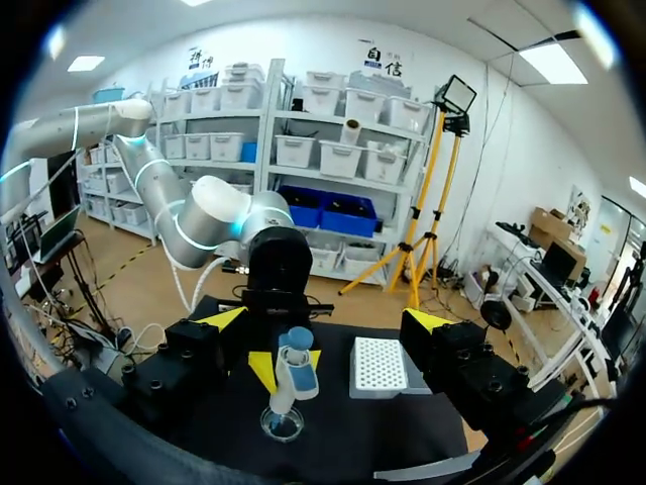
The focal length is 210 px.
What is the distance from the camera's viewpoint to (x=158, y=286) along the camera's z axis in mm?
1396

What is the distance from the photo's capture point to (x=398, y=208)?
6.399 feet

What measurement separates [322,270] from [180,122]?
225.9 centimetres

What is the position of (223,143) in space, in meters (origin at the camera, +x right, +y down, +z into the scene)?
(-0.793, -0.710, 1.382)

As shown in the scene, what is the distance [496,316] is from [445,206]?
1244mm

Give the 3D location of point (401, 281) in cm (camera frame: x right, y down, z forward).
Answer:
(75.5, 45.4, 205.3)

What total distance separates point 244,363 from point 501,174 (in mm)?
2780

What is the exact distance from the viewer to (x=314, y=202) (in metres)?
1.867

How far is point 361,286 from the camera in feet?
6.259

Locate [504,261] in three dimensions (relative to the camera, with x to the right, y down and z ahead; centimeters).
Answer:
(231.2, 31.8, 205.8)

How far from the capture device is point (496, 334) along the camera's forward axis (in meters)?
1.398

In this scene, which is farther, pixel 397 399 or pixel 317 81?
pixel 317 81

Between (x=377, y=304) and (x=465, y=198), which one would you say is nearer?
(x=377, y=304)

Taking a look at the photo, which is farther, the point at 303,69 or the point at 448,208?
the point at 448,208

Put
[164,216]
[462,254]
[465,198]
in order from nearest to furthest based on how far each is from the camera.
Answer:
1. [164,216]
2. [465,198]
3. [462,254]

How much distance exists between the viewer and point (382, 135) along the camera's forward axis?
160.0 centimetres

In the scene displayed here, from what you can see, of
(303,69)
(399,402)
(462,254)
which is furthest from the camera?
(462,254)

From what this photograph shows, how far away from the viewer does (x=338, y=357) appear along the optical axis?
441 mm

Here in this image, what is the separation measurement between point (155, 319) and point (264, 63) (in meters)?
2.461

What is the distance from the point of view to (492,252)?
204.3cm

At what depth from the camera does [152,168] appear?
307mm

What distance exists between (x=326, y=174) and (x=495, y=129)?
200.6cm

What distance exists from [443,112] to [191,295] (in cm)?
231.5
